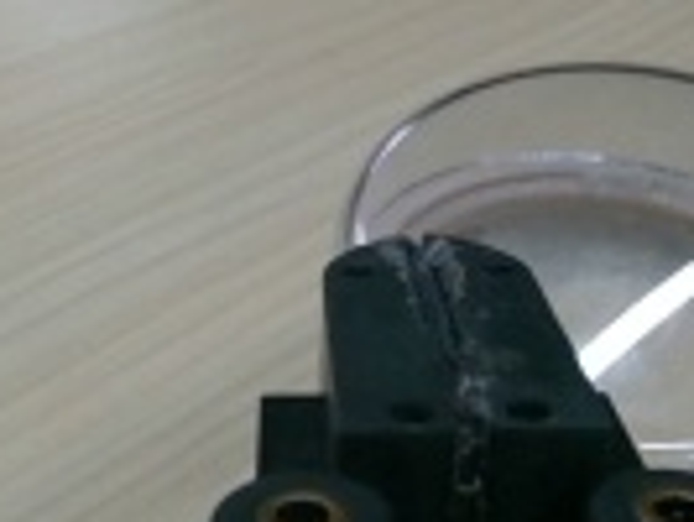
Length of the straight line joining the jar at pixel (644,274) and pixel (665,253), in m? 0.005 m
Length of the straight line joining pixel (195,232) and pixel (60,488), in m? 0.093 m
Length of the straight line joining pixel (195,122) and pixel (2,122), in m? 0.061 m
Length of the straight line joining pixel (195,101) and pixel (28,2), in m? 0.095 m
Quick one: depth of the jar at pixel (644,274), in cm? 17.4 cm
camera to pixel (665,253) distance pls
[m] 0.175 m
